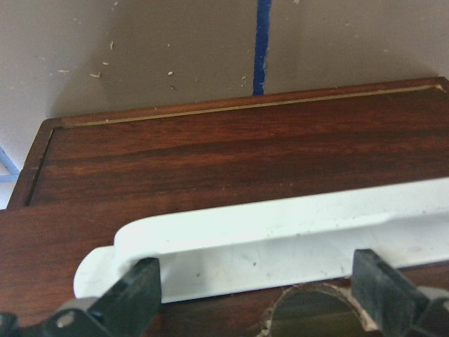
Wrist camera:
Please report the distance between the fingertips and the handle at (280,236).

0.015 metres

